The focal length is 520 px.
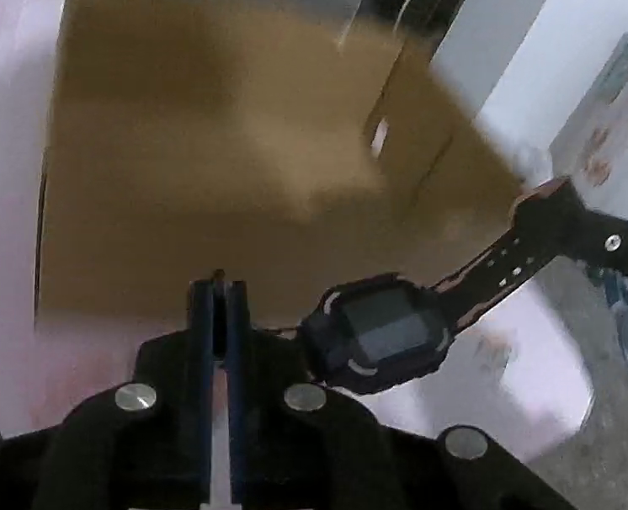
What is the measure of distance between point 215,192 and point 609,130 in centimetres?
145.4

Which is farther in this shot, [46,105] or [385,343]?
[46,105]

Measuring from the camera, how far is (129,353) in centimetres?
25.6

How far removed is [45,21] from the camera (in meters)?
0.411

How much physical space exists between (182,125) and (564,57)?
139.3 centimetres

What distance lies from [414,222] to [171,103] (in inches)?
8.91

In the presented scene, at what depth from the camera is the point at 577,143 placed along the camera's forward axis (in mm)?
1554

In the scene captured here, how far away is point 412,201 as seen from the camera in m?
0.430

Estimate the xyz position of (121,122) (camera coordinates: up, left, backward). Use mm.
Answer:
(100, 146, -366)

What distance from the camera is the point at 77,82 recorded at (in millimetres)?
364

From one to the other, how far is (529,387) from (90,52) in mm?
430

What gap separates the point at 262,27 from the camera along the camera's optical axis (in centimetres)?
38.3

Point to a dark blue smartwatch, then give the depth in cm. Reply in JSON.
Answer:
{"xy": [379, 334], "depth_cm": 16.3}

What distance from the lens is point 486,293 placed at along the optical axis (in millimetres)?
175

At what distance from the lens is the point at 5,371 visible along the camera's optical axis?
21.7cm

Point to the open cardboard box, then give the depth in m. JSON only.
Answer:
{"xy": [217, 174], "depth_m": 0.377}

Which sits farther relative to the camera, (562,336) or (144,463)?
(562,336)

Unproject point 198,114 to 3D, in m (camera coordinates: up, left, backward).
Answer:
(0.118, 0.096, -0.415)
